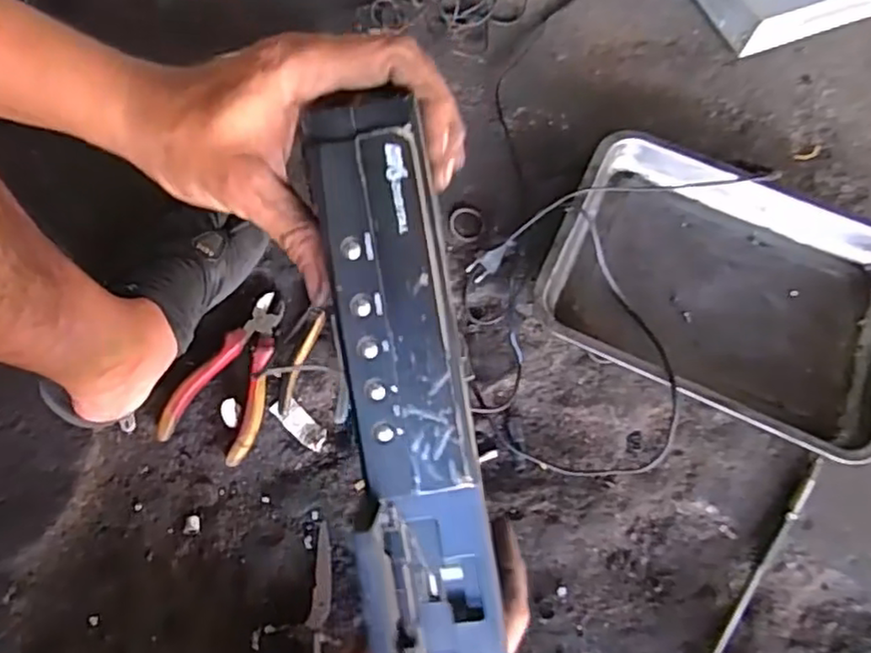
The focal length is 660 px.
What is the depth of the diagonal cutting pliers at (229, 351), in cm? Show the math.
Opposite edges: (284, 311), (225, 459)
True span parallel to the image plane ≈ 16.2 cm
Span in pixels = √((284 - 225)² + (459 - 311)²) = 159 px
Distance from the camera = focal length × true span / span in pixels = 660 × 16.2 / 159 = 67.2 cm
